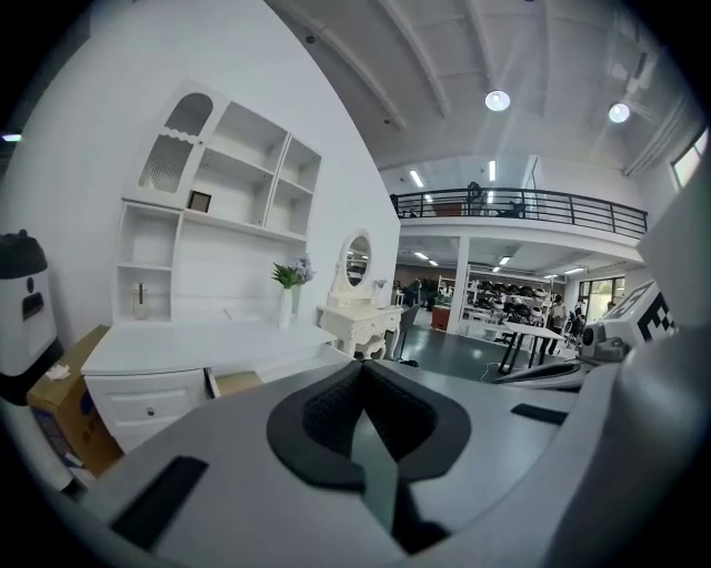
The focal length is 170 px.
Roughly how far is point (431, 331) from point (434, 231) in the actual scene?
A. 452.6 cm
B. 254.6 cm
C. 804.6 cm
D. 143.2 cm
B. 254.6 cm
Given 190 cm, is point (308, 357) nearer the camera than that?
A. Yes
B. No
A. Yes
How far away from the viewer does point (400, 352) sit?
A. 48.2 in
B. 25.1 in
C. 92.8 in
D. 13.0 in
C. 92.8 in
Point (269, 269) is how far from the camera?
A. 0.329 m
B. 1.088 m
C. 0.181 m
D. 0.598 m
B. 1.088 m
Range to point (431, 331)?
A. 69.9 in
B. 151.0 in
B. 151.0 in
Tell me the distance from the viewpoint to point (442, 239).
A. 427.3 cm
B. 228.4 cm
A. 427.3 cm
